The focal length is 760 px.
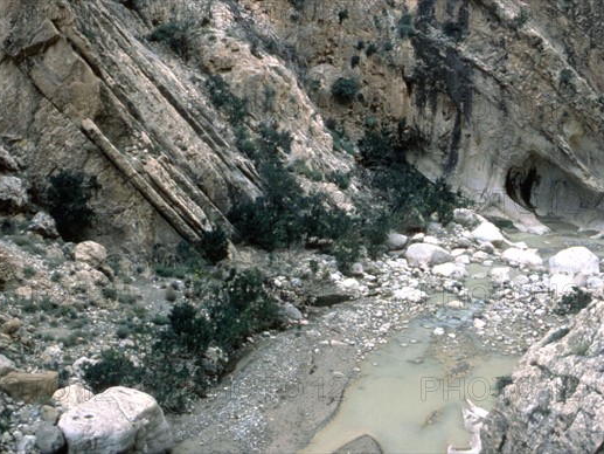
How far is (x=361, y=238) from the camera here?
21486mm

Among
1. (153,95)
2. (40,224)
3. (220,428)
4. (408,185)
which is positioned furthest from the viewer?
(408,185)

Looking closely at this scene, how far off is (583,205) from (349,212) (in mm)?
10673

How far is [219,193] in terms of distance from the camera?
1939 centimetres

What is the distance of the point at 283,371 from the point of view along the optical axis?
13961mm

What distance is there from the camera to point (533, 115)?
2896 centimetres

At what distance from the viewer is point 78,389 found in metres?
11.0

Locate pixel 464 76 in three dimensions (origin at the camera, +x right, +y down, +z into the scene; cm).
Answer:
(627, -580, 2943)

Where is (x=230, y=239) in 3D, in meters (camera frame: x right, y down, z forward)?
(-1.76, 0.30, 18.84)

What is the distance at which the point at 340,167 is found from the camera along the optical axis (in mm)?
25610

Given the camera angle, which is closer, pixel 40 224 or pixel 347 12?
pixel 40 224

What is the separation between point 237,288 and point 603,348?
8189 mm

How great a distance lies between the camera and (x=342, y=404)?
13.1m

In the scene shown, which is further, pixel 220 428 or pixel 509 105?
pixel 509 105

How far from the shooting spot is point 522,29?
2905 cm

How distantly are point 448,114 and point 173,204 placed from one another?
15.6 meters

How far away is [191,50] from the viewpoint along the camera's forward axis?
23.5 m

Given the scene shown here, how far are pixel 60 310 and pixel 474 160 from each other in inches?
792

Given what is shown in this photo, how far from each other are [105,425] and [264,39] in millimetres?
18726

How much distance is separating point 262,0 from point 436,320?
1578cm

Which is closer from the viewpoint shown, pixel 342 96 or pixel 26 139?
pixel 26 139

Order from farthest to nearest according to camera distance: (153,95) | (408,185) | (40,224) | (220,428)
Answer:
(408,185) > (153,95) > (40,224) > (220,428)

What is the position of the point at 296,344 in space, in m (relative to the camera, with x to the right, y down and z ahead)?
(-0.12, 2.34, 15.17)
